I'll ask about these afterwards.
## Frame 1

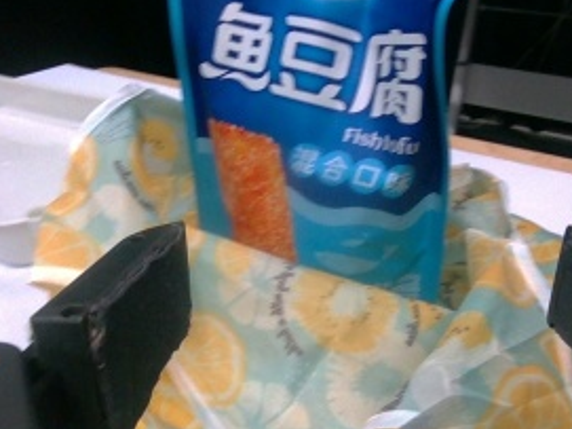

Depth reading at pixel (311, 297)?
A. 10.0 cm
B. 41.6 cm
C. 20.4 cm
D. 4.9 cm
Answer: C
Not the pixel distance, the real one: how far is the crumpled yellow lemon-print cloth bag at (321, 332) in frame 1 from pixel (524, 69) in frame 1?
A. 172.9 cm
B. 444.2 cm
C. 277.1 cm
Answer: A
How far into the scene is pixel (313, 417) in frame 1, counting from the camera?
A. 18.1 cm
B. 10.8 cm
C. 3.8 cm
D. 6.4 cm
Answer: A
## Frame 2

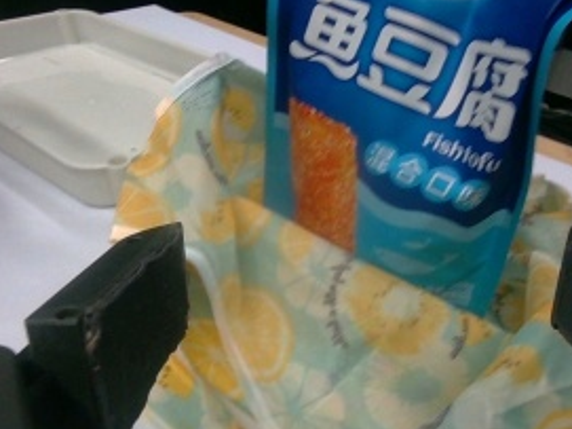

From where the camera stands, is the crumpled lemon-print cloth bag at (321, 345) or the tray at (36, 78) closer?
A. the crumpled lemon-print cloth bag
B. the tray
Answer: A
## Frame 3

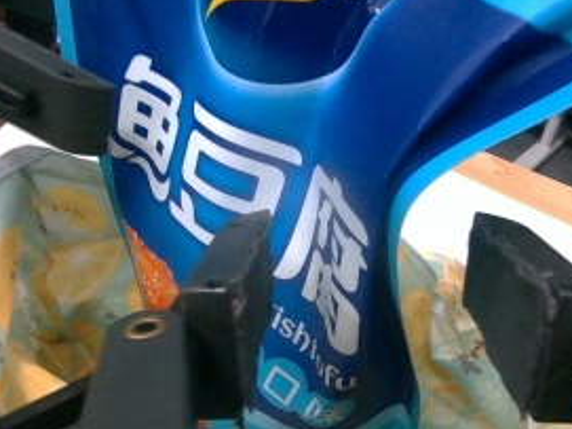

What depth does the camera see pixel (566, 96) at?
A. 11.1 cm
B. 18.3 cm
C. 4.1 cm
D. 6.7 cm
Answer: D
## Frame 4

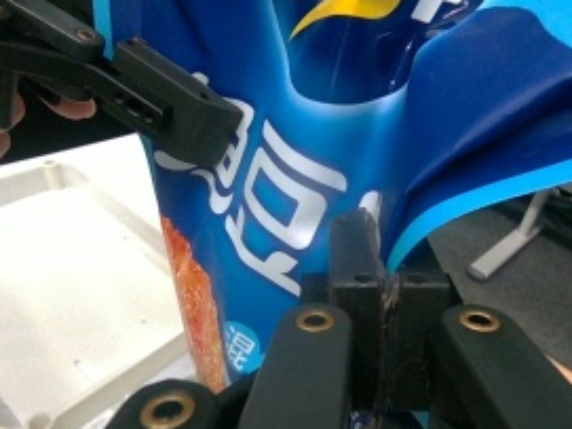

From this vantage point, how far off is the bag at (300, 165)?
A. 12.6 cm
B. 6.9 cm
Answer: A
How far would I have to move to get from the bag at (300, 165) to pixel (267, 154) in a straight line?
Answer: 1.2 cm
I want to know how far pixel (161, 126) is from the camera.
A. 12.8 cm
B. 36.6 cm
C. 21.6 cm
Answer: A
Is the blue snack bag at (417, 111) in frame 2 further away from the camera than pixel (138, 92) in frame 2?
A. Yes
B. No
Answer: B
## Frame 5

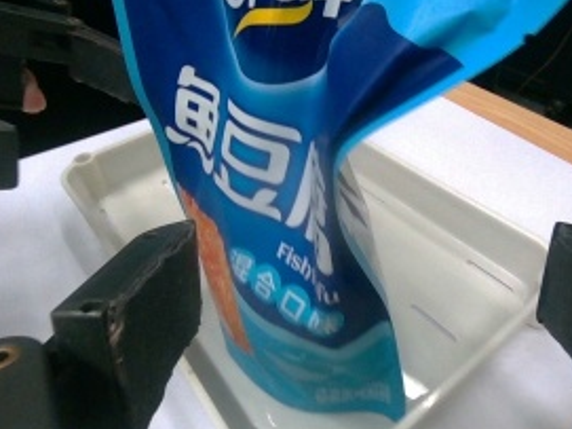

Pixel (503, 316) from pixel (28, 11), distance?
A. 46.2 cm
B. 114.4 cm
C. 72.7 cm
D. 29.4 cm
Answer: D
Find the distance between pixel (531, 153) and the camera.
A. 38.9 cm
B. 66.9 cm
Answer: A
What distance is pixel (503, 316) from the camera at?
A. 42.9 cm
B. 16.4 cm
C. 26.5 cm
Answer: C
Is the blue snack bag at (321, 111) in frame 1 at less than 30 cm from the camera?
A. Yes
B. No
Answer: A
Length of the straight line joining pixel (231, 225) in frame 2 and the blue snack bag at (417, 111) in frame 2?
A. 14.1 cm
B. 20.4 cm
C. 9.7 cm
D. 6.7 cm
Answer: C
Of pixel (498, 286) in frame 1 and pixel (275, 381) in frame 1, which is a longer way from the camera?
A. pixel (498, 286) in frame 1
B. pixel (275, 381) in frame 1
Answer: B
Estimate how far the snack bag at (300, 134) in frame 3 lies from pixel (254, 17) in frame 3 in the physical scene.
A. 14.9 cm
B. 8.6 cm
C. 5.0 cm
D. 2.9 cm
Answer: D
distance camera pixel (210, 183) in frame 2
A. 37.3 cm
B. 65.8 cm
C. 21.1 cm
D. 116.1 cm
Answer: C
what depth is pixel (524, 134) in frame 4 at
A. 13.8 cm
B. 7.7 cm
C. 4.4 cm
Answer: B
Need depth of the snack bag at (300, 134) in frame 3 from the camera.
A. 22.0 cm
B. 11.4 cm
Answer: B
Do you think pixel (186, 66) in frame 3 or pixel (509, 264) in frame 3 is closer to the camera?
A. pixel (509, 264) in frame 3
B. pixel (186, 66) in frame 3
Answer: A
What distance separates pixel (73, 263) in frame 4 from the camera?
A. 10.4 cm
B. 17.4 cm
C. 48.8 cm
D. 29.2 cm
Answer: C
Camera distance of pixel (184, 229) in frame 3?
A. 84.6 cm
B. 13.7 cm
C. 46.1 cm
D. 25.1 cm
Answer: B
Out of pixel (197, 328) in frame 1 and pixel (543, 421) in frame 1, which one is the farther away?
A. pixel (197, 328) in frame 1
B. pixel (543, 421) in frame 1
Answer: A
